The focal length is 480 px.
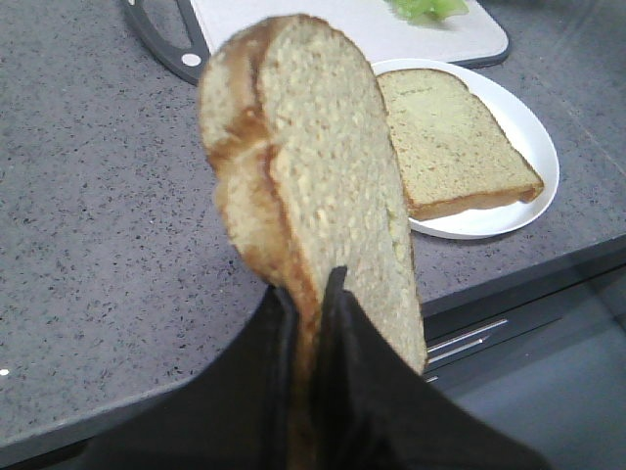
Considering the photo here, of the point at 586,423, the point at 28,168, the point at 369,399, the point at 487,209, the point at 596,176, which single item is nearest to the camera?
the point at 369,399

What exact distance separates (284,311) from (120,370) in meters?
0.19

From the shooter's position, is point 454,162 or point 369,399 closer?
point 369,399

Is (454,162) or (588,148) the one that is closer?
(454,162)

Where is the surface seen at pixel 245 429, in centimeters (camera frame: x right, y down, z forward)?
(-0.9, 2.7, 6.1)

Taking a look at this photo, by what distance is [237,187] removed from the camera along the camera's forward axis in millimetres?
109

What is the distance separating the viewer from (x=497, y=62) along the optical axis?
1.547 ft

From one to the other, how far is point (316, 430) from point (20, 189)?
28.8 cm

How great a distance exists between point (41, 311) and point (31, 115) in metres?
0.16

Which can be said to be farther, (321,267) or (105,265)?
(105,265)

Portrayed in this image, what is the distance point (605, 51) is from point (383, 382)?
0.57 meters

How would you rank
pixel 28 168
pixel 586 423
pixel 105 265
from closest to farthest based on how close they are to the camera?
pixel 105 265, pixel 28 168, pixel 586 423

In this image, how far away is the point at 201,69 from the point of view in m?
0.39

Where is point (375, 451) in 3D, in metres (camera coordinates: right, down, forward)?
(0.008, 0.031, 0.063)

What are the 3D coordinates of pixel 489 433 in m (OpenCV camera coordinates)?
(0.023, 0.029, 0.064)

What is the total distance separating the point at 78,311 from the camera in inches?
10.71

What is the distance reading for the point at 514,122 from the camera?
0.41 meters

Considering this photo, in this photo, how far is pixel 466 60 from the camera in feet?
1.50

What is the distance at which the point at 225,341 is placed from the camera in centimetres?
27.5

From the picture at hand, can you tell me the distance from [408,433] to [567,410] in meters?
1.33

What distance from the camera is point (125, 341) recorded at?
26.7cm

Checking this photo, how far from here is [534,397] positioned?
45.84 inches

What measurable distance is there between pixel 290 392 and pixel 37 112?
33.4cm
